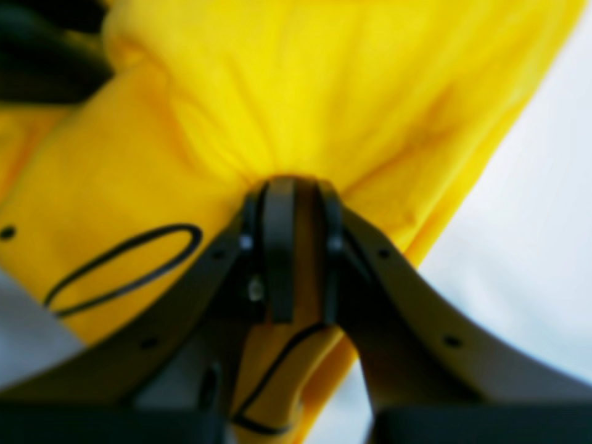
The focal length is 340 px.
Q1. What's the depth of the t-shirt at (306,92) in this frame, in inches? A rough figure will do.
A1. 5

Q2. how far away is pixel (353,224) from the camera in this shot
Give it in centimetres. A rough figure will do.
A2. 9

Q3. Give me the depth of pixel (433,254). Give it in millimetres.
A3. 119

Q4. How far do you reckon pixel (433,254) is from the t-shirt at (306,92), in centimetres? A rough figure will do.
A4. 7

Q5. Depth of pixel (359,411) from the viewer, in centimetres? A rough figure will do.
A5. 11

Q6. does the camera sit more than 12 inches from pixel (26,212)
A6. nope

